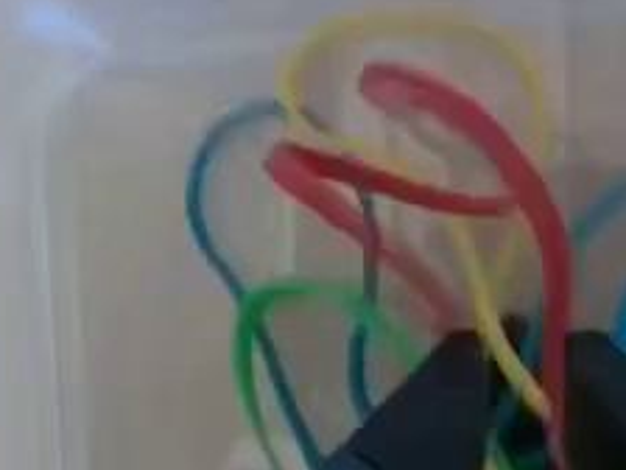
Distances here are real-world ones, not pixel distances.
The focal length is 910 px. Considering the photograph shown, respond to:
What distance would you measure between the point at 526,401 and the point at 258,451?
0.174 ft

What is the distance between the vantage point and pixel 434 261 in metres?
0.159

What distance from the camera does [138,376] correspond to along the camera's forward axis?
17.4 cm

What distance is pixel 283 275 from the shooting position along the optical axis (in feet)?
0.546

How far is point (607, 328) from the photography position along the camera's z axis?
5.96 inches

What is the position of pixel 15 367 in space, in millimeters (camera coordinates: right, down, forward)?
(-56, 25, 181)

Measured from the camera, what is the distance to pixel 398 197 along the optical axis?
161 millimetres

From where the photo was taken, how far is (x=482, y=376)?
9.2 centimetres

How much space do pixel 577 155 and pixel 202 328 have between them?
0.245ft

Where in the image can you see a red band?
(557, 283)

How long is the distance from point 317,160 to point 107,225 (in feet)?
0.138

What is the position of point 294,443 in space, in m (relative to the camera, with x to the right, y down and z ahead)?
(-0.003, 0.038, 0.165)

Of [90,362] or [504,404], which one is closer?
[504,404]

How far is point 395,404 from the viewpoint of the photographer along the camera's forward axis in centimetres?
8.5

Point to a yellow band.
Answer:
(498, 353)

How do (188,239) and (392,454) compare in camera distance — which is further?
(188,239)

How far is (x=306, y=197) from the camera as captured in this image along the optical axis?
0.542 ft

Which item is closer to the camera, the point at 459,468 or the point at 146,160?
the point at 459,468
